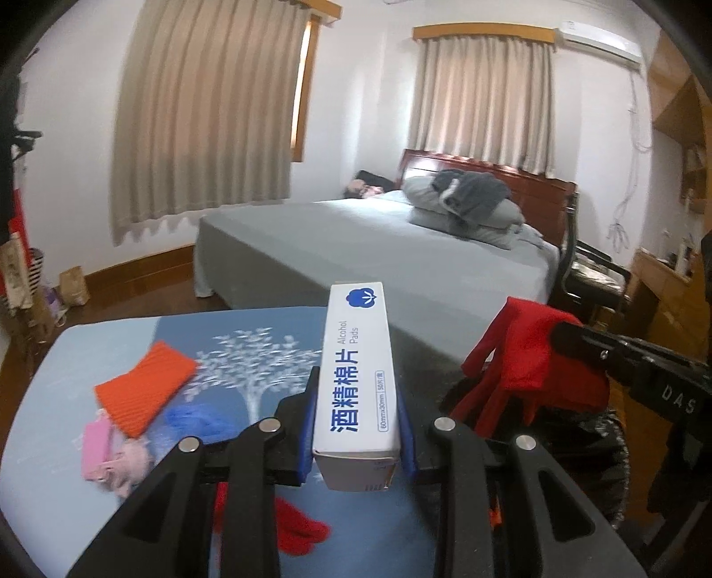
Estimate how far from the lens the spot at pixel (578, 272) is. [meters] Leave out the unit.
1.16

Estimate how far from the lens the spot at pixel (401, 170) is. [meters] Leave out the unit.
2.60

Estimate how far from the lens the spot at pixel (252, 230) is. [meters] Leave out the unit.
1.12

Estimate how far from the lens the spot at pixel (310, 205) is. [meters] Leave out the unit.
1.74

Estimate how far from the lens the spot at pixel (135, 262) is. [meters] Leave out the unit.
1.50

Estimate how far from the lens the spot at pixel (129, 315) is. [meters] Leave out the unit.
1.25

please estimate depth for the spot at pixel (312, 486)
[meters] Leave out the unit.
0.21

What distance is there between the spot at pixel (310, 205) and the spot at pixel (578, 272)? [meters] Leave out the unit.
1.74

